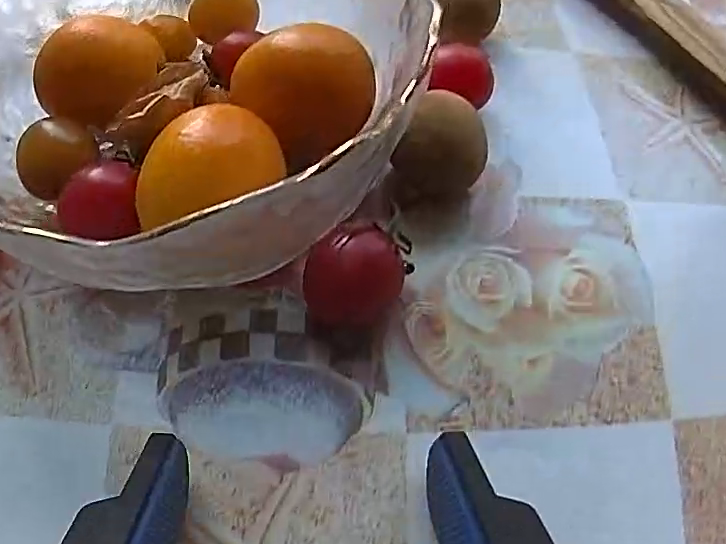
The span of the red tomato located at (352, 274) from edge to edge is 2.2 cm.
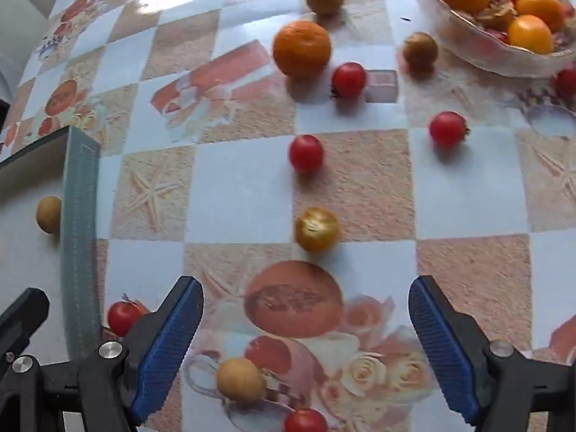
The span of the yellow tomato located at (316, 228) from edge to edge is 2.2 cm.
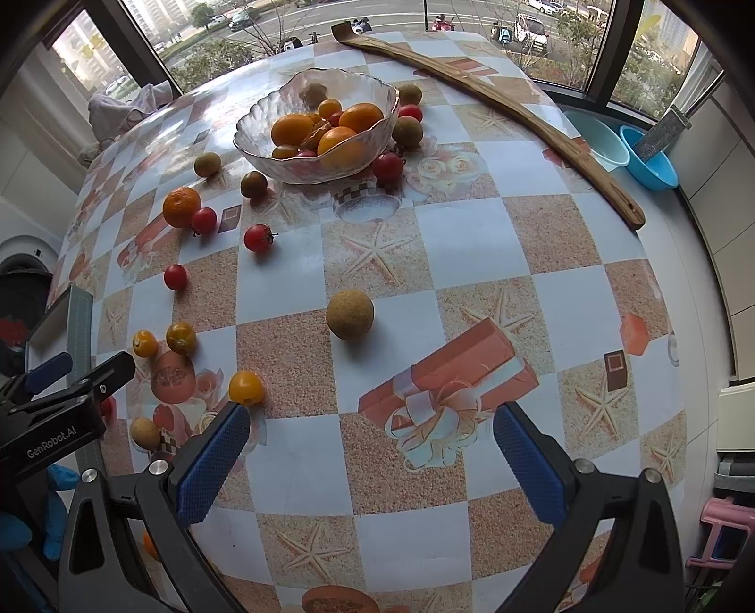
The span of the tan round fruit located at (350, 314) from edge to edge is 2.5 cm.
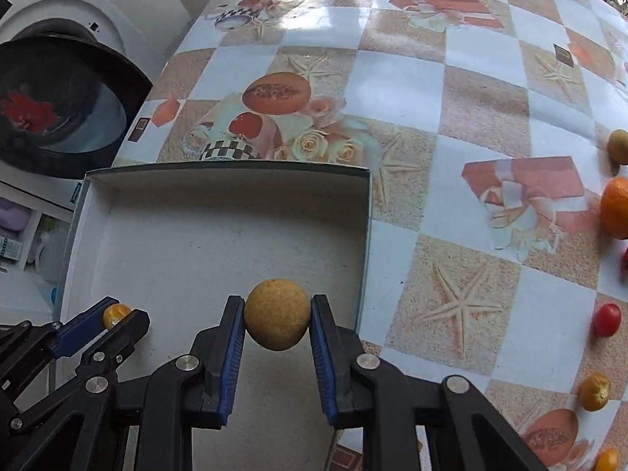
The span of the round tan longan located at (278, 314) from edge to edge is 2.5 cm.
